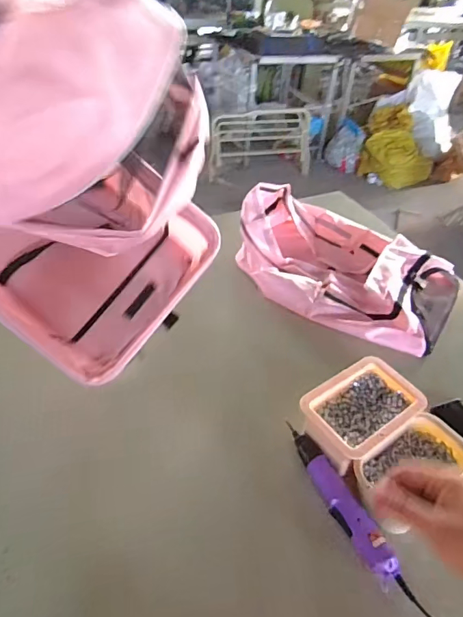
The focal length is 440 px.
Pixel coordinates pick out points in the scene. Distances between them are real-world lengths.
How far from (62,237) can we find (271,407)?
0.510 metres

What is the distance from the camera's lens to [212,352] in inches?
49.49

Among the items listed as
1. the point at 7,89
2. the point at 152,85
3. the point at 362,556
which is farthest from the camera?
the point at 362,556

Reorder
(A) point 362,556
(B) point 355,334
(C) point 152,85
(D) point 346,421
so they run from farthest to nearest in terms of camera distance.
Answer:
(B) point 355,334
(D) point 346,421
(A) point 362,556
(C) point 152,85

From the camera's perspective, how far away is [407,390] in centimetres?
82.9

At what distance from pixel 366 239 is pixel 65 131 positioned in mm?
952

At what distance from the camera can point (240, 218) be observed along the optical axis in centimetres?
115.3

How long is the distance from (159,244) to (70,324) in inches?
9.37

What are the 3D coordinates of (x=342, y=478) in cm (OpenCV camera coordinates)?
(18.8, 28.3, 76.7)

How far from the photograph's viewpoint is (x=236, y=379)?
37.28 inches

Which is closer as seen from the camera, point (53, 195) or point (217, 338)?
point (53, 195)

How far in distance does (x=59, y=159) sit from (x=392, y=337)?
79.0 cm

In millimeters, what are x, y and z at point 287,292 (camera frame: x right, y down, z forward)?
(141, -43, 1095)

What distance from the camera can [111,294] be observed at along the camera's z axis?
904 millimetres

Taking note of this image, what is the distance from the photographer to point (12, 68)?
0.473 m

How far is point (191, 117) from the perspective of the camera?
28.19 inches

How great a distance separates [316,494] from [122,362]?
380 mm

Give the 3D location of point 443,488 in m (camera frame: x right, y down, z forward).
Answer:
(0.182, 0.153, 0.390)

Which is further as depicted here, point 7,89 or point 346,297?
point 346,297

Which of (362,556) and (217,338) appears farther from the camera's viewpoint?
(217,338)

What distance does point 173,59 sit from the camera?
1.851ft

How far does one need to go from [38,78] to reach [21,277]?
451 millimetres

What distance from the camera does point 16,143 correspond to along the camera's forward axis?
515mm
